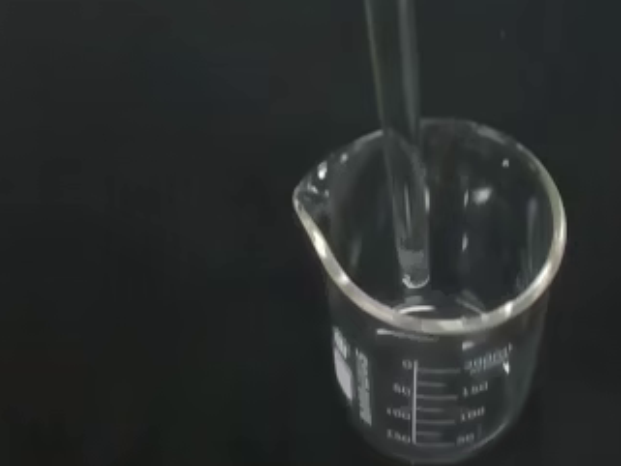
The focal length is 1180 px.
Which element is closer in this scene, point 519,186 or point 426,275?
point 519,186

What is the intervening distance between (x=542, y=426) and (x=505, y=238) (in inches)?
2.95

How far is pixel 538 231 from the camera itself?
12.72 inches

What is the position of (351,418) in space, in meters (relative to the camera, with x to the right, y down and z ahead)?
(0.013, 0.060, 0.387)

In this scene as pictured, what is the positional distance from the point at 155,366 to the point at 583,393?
0.14m

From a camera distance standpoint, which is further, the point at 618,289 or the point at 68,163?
the point at 68,163

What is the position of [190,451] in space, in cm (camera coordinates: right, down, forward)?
(-3.9, 7.0, 38.9)

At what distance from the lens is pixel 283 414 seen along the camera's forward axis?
39.4 cm

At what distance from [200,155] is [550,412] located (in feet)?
0.54

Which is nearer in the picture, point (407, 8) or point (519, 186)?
point (519, 186)

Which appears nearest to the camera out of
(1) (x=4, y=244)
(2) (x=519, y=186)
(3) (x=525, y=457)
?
(2) (x=519, y=186)

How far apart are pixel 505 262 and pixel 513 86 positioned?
13.1 cm

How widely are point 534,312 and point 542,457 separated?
8.5cm

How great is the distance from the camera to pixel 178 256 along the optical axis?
0.43m

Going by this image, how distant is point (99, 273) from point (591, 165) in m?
0.18

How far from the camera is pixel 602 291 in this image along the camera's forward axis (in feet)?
1.35

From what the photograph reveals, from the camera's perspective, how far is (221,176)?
1.471 ft

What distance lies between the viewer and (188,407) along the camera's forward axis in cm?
39.8

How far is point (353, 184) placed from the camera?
13.27 inches

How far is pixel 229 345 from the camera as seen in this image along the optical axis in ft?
1.34

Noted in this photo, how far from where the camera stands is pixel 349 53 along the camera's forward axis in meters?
0.48

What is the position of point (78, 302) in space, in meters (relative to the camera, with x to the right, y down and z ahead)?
(-0.082, 0.024, 0.423)

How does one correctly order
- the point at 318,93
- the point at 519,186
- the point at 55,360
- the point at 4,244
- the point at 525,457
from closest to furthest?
the point at 519,186 < the point at 525,457 < the point at 55,360 < the point at 4,244 < the point at 318,93
